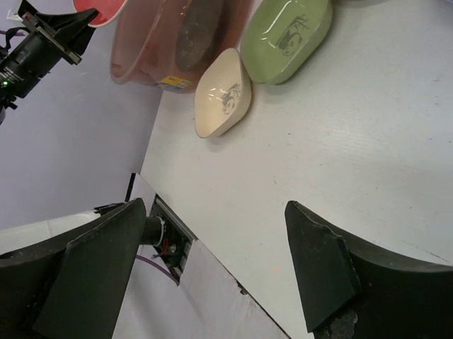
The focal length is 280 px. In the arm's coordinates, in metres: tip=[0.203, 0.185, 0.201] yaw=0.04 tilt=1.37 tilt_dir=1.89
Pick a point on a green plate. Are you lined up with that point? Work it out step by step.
Green plate: at (285, 31)
Spot straight below the gripper: (383, 233)
Error right in the image ~ -0.082 m
Error up in the image ~ 0.306 m
Image right, in the arm's axes = (cos(yaw), sin(yaw)) = (cos(0.04), sin(0.04)) = (0.999, 0.040)
Image up, in the arm's axes = (-sin(yaw), cos(yaw)) = (-0.040, 0.999)
Move = error right * image right + error up * image up = -0.082 * (0.999, 0.040) + 0.306 * (-0.040, 0.999) = (-0.094, 0.302) m
Goal = tip + move = (0.203, 0.185) + (-0.094, 0.302) = (0.109, 0.487) m
Length of the move = sqrt((-0.094)**2 + 0.302**2) = 0.316 m
Lined up (within 0.02 m)? 0.316 >= 0.02, so no
